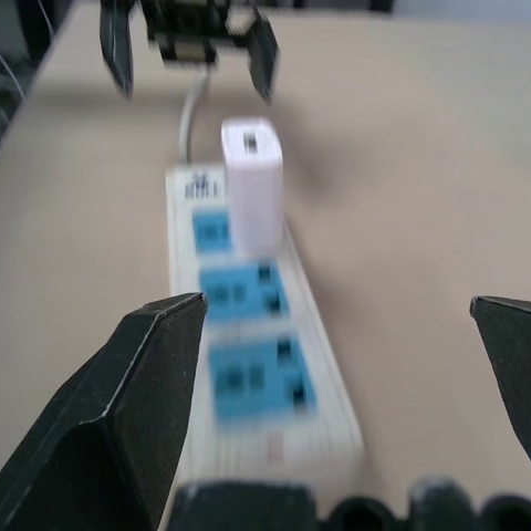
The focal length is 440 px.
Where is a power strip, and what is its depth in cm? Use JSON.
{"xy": [292, 428], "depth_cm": 15.5}
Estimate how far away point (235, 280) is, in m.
0.203
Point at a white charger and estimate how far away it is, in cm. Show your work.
Position in the image: (250, 141)
Endpoints: (249, 119), (262, 253)
Span in pixels = sqrt((262 - 249)^2 + (253 - 119)^2) = 135 px
True span ≈ 6.3 cm
Distance = focal length * true span / span in pixels = 440 * 6.3 / 135 = 20.5 cm
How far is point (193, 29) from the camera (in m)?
0.270
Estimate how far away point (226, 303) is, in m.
0.193
